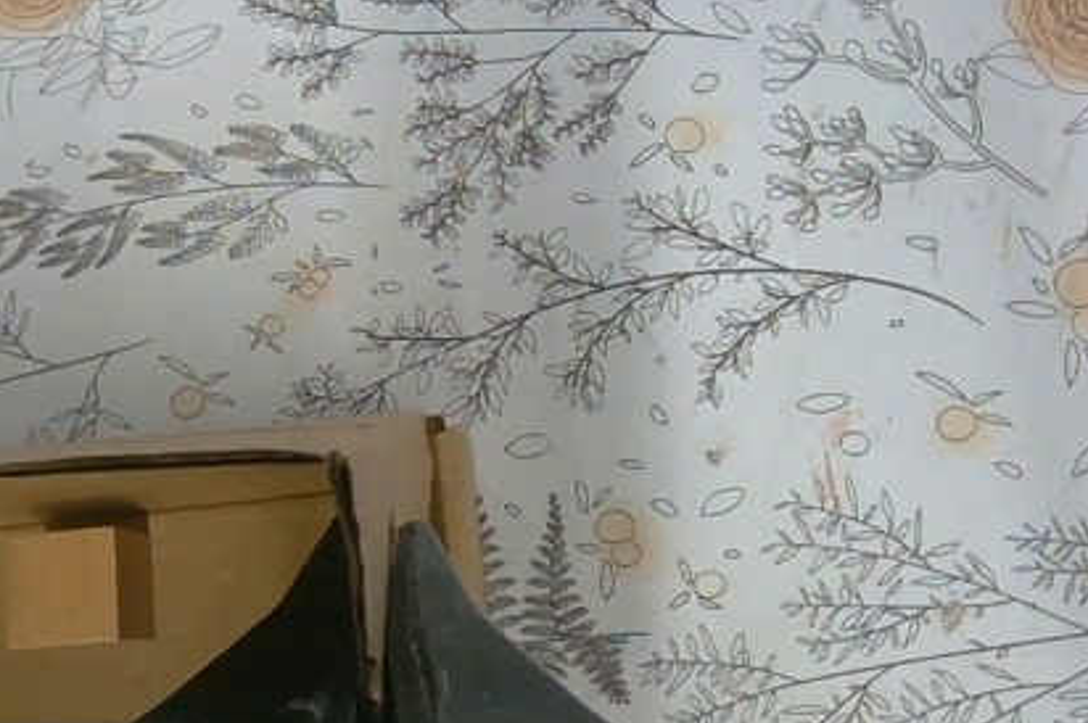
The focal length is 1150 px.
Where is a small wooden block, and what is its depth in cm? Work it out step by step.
Pixel: (77, 573)
Opposite edges: (72, 532), (83, 645)
Span in the image = √((83 - 72)² + (645 - 532)²) = 114 px
Physical span ≈ 2.6 cm
Distance = focal length × physical span / span in the image = 1150 × 2.6 / 114 = 26.2 cm
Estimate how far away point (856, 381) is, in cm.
25.7
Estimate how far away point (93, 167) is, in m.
0.292
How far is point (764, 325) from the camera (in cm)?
26.2
